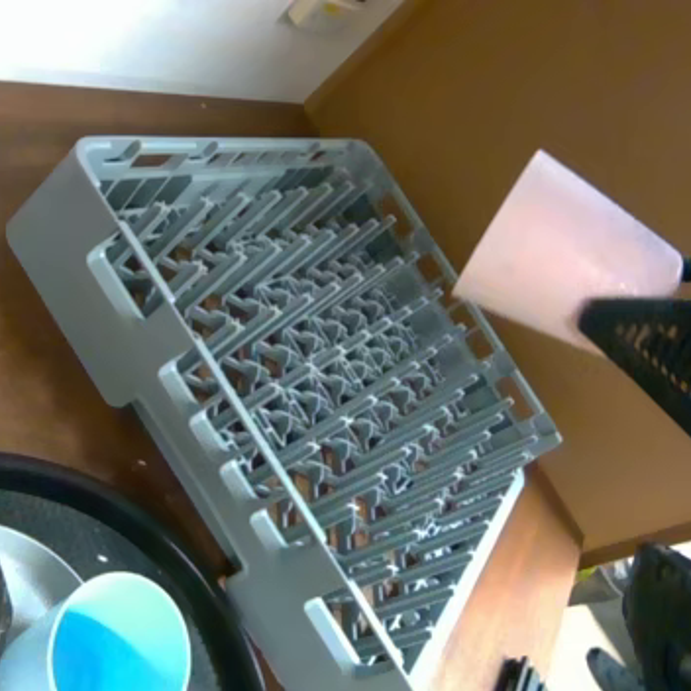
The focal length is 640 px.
- Would shoving the blue cup at (99, 656) rightward bring it closer to the middle of the picture?
- Yes.
- After a vertical cut through the gripper's center, which piece, left or right, should I keep to get rid of the blue cup at (99, 656)?
- Right.
